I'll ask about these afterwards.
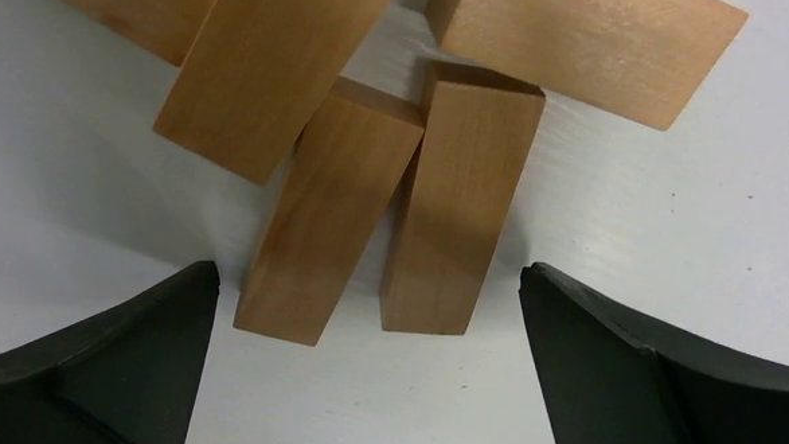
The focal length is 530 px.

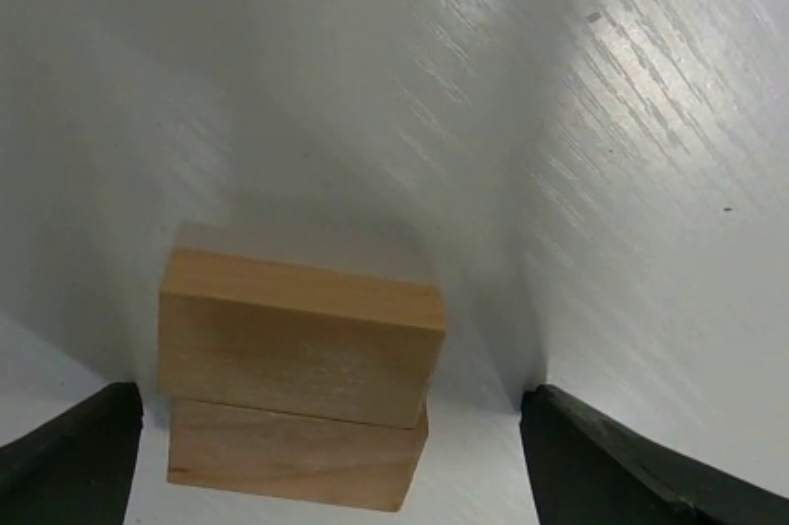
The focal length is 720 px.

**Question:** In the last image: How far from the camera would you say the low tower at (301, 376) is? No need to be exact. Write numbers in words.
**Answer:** Thirteen centimetres

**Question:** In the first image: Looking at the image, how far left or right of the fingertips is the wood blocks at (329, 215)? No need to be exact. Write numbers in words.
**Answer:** Left one centimetre

